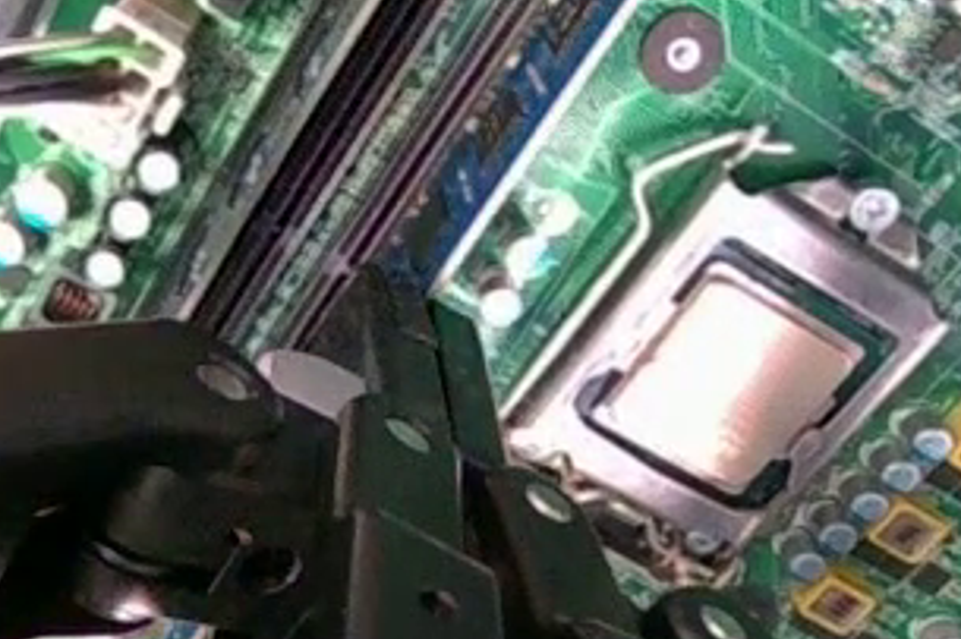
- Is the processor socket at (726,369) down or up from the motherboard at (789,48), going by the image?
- down
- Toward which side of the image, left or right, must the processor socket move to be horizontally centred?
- left
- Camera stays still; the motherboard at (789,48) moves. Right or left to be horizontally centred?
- left
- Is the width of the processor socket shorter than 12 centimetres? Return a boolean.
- true
